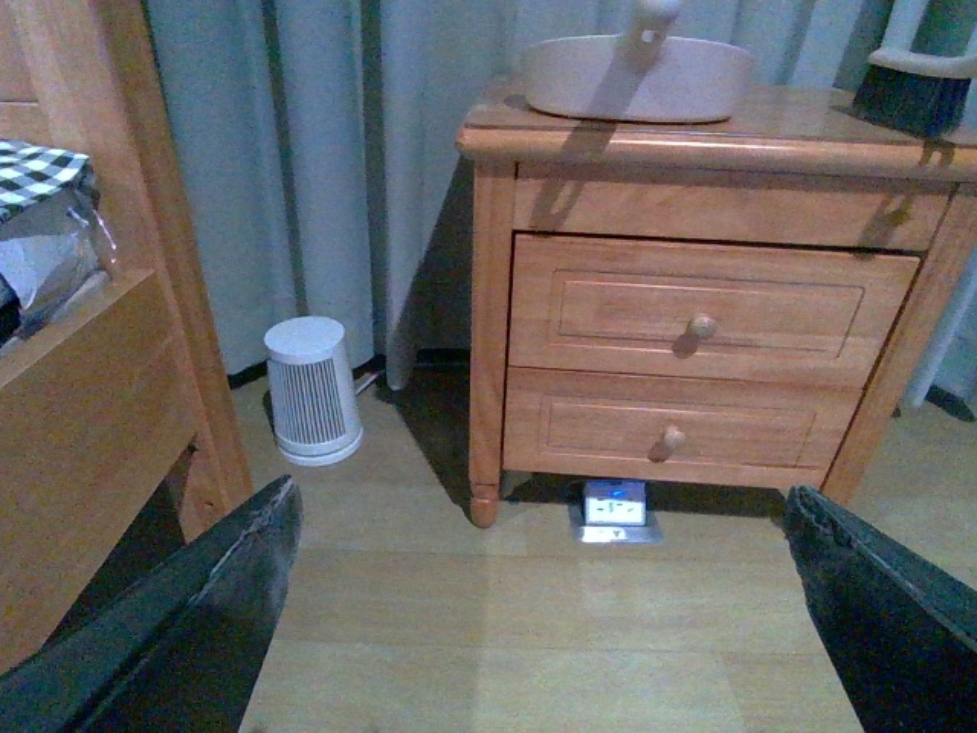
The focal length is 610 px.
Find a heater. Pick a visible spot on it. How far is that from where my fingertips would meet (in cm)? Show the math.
Where the fingertips would meet: at (541, 503), depth ≈ 10.2 cm
Heater: at (313, 390), depth ≈ 85.5 cm
Forward = object depth - fingertip depth = 85.5 - 10.2 = 75.3 cm
Right of the fingertips ≈ -25.3 cm
Down from the fingertips ≈ 0.0 cm
Straight-line distance = √(forward² + right² + down²) = √(75.3² + (-25.3)² + 0.0²) = 79.4 cm
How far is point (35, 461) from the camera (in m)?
0.358
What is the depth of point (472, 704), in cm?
60.9
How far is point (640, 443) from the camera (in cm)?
73.1
